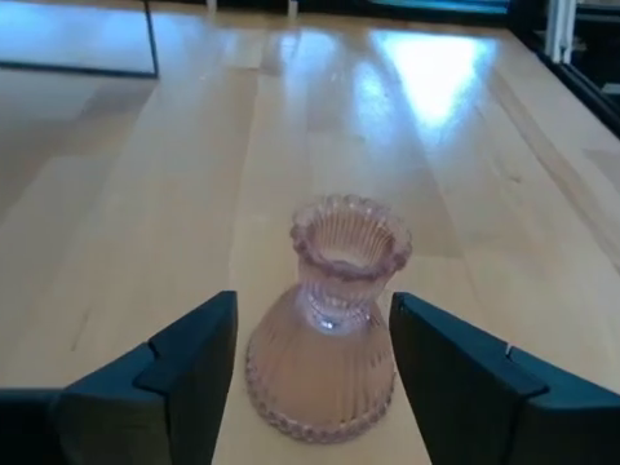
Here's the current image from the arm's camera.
[request] Work out how far pixel <403, 62> is from pixel <295, 441>. (Unit: inches) Tell me briefly.
[reply] Approximately 17.0 in.
[request] So how far away from us is pixel <403, 62> in this picture? (Unit: inches) Tell me briefly.
[reply] I'd estimate 19.1 in.
[request] So how far is pixel <194, 31> from pixel <221, 185>? (Unit: inches) Tell me briefly.
[reply] 11.6 in or so.
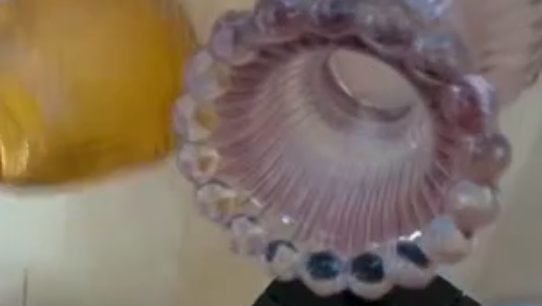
[request] Work out how far pixel <454, 301> is from pixel <470, 285>. (Unit: inches) Tell me briefly.
[reply] Approximately 4.4 in.
[request] So how far away from us is pixel <470, 285> in this picture? (Unit: inches) Tell me briefly.
[reply] I'd estimate 6.8 in.
[request] So how far is pixel <137, 118> from pixel <416, 294>? (Unit: inches) Tell me briefly.
[reply] 3.7 in or so.
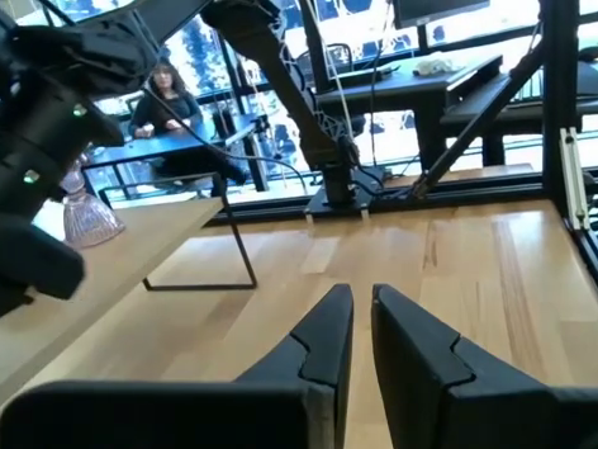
[request] Work out how far pixel <269, 146> is from pixel <553, 122>. (Unit: inches) Tell me briefly.
[reply] Approximately 88.3 in.
[request] So how far away from us is pixel <165, 23> in this picture? (Unit: inches) Tell me briefly.
[reply] I'd estimate 15.1 in.
[request] So how far is pixel <165, 23> from pixel <556, 62>? (Unit: inches) Tell me briefly.
[reply] 20.4 in or so.
